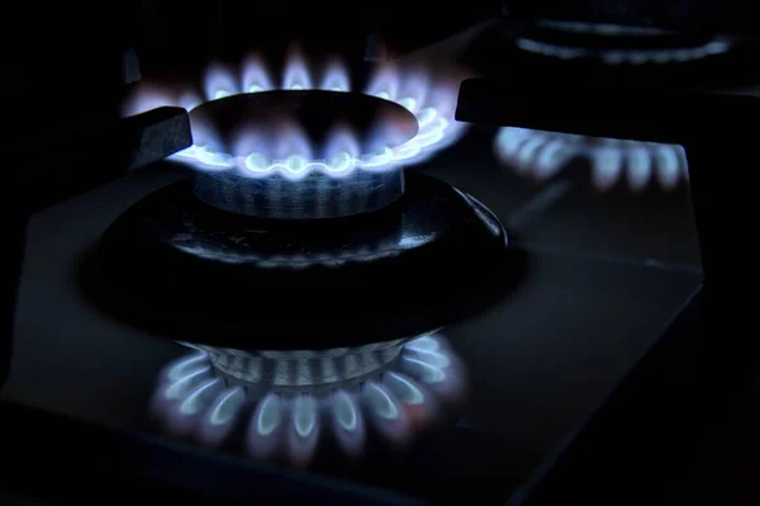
the burner ring at (304,270) actual length	4.6in
shallower of the background burner at (620,43) and the burner ring at (304,270)	the burner ring
straight-line distance the background burner at (620,43) to the burner ring at (304,270)	11.0in
